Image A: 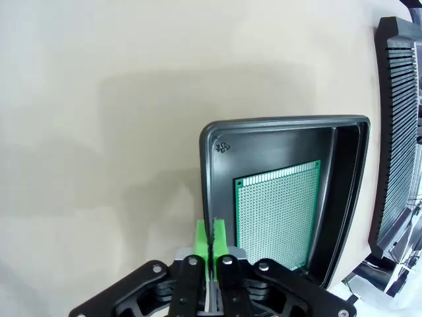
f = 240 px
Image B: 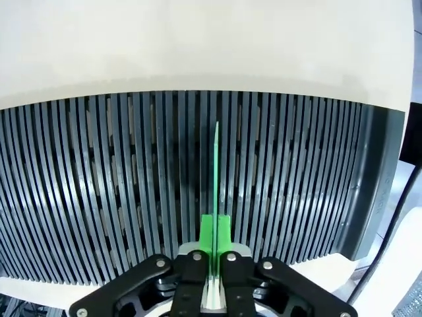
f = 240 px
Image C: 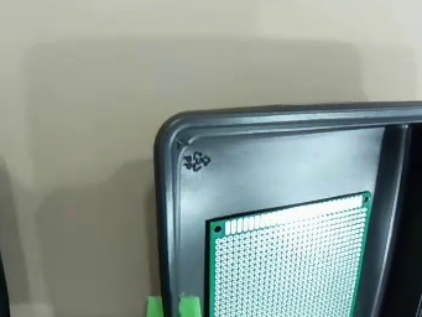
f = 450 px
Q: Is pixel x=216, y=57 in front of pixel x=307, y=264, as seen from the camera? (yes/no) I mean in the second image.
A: Yes
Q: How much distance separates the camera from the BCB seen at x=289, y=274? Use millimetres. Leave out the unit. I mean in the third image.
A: 167
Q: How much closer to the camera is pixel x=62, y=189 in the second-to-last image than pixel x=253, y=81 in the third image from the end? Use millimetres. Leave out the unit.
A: 31
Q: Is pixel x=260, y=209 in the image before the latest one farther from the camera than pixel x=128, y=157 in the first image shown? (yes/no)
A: Yes
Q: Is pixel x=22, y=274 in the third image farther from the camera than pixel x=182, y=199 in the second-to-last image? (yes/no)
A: No
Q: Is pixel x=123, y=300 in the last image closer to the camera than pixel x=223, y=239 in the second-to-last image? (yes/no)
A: No
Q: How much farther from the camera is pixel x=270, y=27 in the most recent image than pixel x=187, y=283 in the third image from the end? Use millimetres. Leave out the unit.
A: 81
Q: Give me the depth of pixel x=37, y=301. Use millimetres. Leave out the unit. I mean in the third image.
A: 152
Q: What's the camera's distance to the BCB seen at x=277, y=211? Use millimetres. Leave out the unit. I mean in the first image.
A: 171
